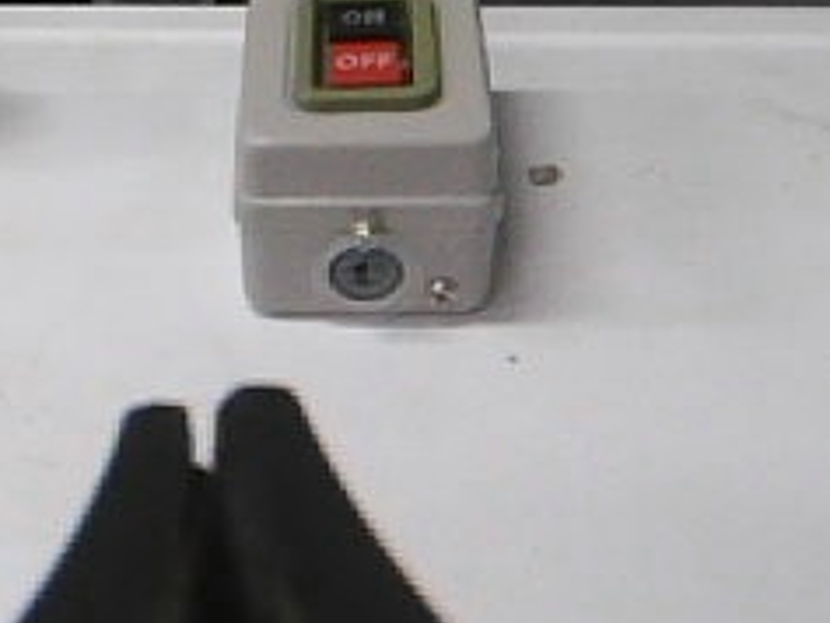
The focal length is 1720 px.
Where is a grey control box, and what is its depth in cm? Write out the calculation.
Pixel: (365, 117)
Opposite edges: (239, 126), (492, 126)
Apparent span = 492 − 239 = 253 px
Actual span ≈ 5.4 cm
Distance = focal length × actual span ÷ apparent span = 1720 × 5.4 ÷ 253 = 36.7 cm
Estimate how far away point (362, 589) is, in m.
0.086
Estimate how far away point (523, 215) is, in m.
0.427
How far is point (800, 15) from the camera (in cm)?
50.6
